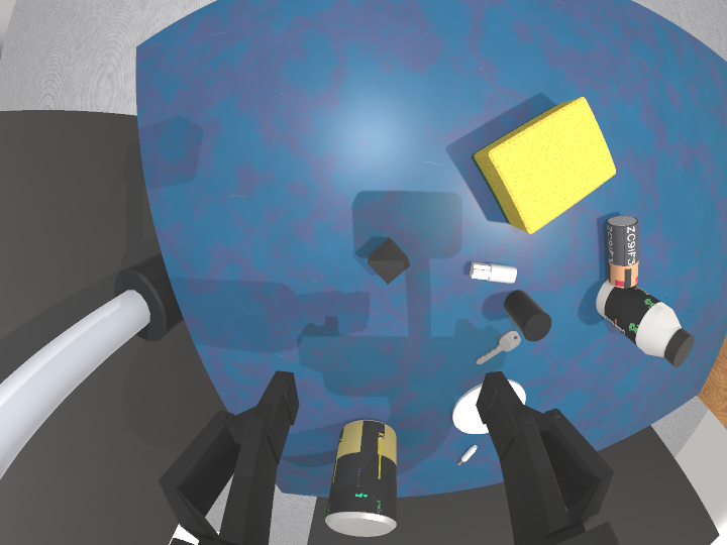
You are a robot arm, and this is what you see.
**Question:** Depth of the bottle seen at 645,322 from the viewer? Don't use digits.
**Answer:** Fifteen centimetres

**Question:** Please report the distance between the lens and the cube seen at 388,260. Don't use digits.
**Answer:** Twenty-one centimetres

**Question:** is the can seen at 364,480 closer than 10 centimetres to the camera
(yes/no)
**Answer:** No

